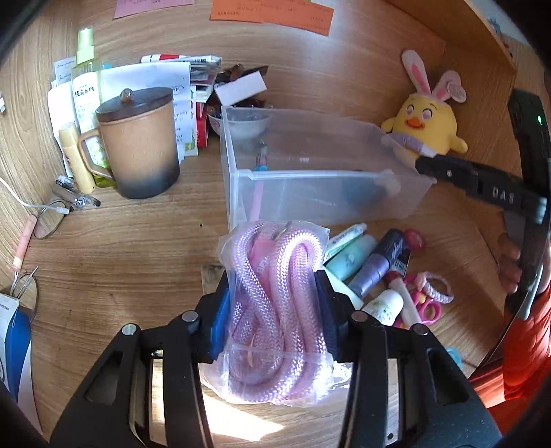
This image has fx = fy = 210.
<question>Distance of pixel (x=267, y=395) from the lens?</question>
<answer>7.1 cm.</answer>
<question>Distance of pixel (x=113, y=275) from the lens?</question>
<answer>14.8 cm.</answer>
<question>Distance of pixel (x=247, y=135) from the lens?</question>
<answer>29.2 cm.</answer>
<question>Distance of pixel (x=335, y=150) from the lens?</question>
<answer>33.6 cm.</answer>
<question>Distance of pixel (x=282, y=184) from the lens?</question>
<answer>16.2 cm.</answer>
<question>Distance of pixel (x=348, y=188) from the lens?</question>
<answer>18.7 cm.</answer>
